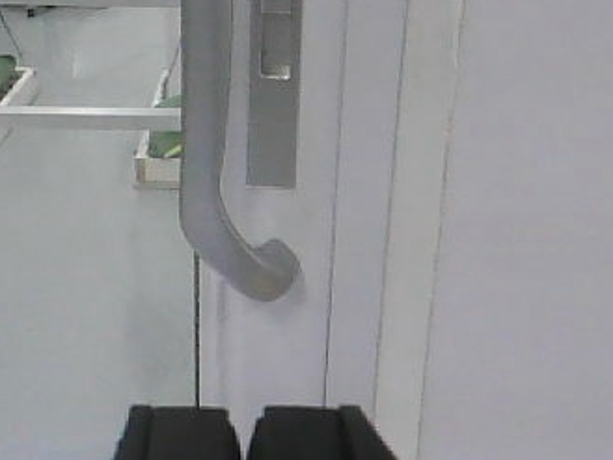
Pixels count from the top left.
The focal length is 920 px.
Prompt: Determine whether the spot at x=326, y=136 is located at a distance greater than 0.3 m from the camera.
Response: yes

Prompt: The spot at x=472, y=86 closer than 0.3 m to the lens?
Response: no

Prompt: Range to the spot at x=21, y=133?
Response: 0.561 m

Prompt: delta depth the spot at x=423, y=189 vs the spot at x=198, y=436?
Response: 0.409 m

Prompt: Distance between the spot at x=455, y=194 and the spot at x=496, y=397 please
Response: 0.138 m

Prompt: Tell me how far into the scene the spot at x=496, y=397 sits, measured from the camera.
Response: 0.577 m

